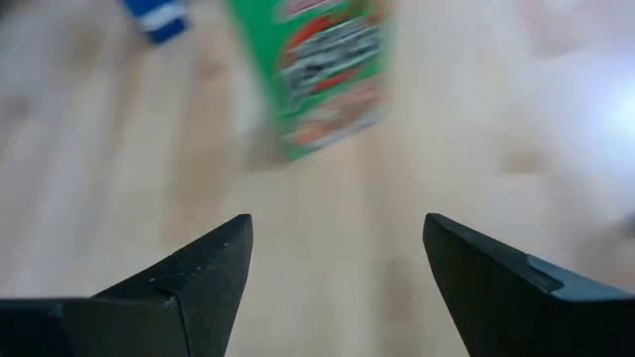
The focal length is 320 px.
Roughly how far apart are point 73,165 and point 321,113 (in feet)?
0.63

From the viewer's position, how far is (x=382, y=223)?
189 mm

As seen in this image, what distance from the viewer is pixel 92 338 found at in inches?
1.55

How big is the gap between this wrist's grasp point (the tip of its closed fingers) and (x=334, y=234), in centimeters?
8.2

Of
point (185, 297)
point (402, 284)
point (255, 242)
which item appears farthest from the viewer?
point (255, 242)

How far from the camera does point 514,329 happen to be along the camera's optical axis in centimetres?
6.6

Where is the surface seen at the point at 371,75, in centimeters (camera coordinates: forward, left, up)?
(18.9, -3.2, 5.9)

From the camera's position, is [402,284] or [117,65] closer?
[402,284]

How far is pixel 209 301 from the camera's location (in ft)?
0.24

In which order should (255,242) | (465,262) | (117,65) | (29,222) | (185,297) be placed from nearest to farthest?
(185,297) → (465,262) → (255,242) → (29,222) → (117,65)

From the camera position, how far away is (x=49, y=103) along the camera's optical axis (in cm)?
27.8

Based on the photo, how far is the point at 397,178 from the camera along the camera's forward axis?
202 mm

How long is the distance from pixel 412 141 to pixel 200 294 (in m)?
0.18

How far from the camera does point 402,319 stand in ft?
0.54

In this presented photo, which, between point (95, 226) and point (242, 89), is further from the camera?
point (242, 89)

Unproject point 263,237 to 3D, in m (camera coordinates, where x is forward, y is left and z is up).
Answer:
(0.194, 0.032, -0.037)

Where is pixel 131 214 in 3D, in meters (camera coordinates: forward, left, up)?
(0.213, 0.123, -0.026)

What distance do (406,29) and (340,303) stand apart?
8.71 inches

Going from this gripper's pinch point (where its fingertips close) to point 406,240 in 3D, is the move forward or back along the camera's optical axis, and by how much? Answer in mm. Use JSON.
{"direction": "forward", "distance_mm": 74}

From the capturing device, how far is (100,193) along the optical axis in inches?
8.84

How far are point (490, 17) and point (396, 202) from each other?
0.19 metres

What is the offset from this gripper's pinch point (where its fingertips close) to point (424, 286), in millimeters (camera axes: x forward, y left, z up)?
(61, -47, -40)

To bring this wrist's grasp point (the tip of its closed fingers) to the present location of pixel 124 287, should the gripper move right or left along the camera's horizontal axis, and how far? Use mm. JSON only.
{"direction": "left", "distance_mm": 47}

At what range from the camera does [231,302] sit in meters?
0.09

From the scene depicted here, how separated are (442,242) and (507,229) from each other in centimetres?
11.0

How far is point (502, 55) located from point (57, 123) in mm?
359

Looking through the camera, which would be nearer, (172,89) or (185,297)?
(185,297)
